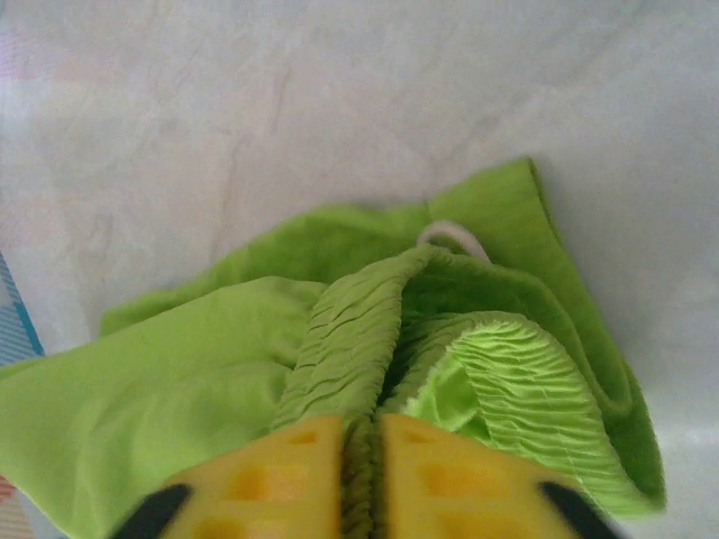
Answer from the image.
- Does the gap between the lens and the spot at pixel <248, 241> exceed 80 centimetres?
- no
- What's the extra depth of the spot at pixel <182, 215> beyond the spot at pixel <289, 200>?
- Estimated 6.9 centimetres.
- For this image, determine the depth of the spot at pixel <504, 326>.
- Approximately 14.3 centimetres.
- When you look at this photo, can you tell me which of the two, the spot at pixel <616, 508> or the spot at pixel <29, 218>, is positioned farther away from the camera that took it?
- That would be the spot at pixel <29, 218>.
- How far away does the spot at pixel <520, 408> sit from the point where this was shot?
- Depth: 16.9 centimetres.
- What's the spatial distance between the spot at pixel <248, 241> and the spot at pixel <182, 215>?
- My estimate is 7.6 centimetres.
